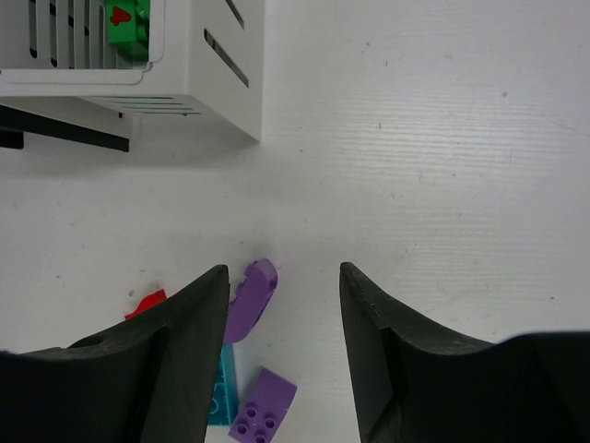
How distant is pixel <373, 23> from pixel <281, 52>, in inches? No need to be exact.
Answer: 3 inches
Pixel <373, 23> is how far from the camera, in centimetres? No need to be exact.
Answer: 26 centimetres
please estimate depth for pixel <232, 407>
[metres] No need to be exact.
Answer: 0.29 metres
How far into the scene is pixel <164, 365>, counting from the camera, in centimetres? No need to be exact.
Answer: 8 centimetres
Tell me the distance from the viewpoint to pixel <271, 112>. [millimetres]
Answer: 277 millimetres
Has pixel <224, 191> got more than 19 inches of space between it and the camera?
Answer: No
